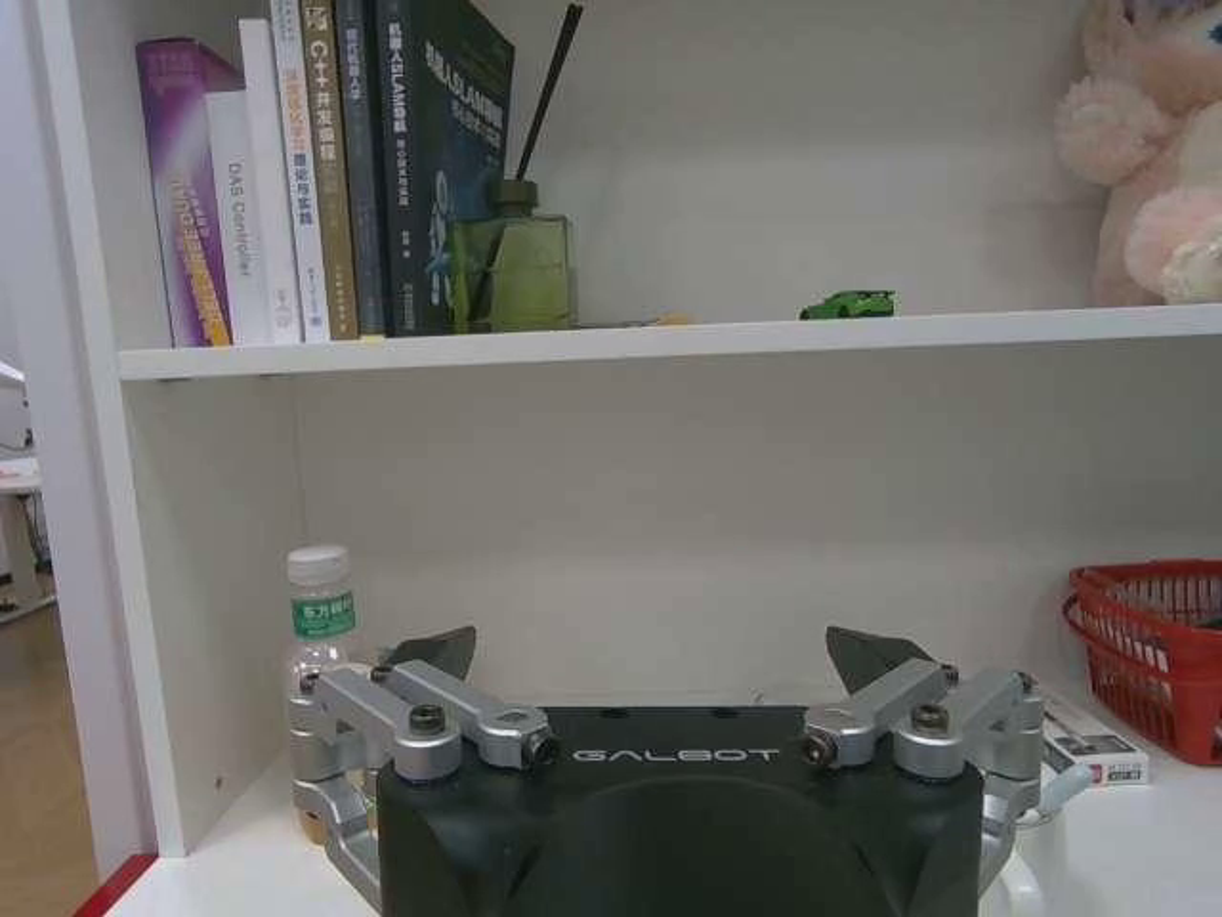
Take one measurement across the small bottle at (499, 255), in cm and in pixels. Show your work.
Physical size ~ 9.0 cm
Opposite edges: (452, 258), (570, 253)
Apparent size = sqrt((570 - 452)**2 + (258 - 253)**2) = 118 px
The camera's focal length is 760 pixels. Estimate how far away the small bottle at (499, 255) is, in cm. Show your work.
Depth = focal length * physical size / apparent size = 760 * 9.0 / 118 = 58.0 cm
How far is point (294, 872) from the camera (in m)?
0.498
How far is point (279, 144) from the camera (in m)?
0.497
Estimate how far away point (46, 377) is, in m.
0.715
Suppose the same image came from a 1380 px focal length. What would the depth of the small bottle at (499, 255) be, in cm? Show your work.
Depth = focal length * physical size / apparent size = 1380 * 9.0 / 118 = 105.3 cm
